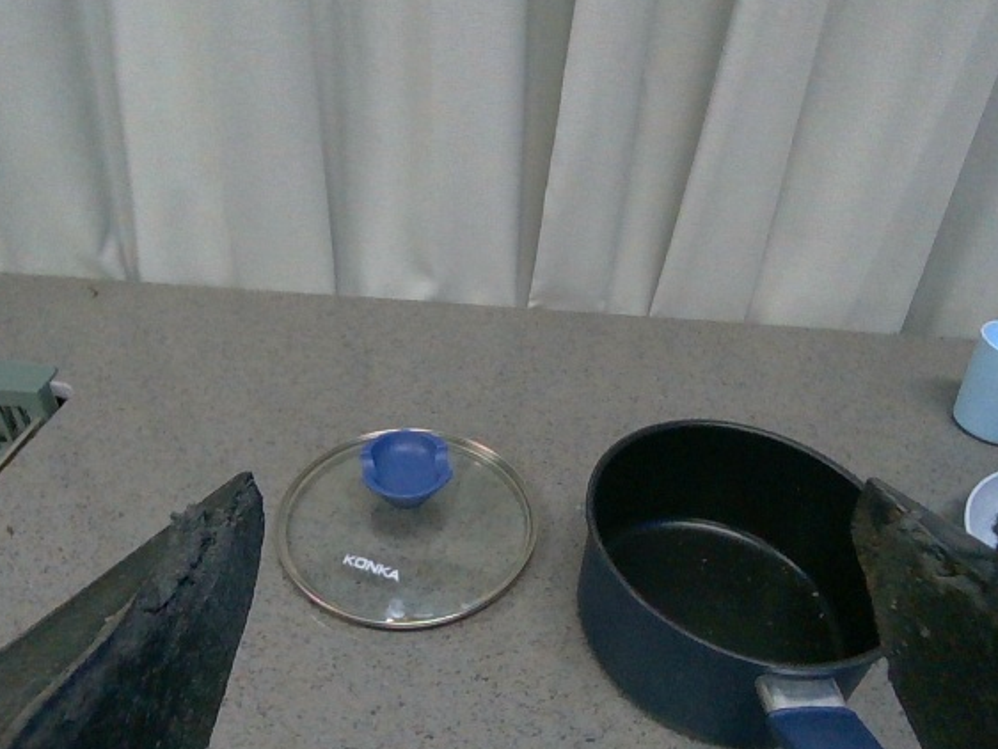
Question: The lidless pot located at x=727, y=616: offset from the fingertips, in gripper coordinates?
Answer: 13.3 centimetres right / 27.0 centimetres down / 21.2 centimetres forward

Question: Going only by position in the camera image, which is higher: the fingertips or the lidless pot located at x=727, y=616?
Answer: the fingertips

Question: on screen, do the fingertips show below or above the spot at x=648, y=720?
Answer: above

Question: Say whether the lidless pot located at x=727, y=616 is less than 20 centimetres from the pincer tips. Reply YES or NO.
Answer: NO

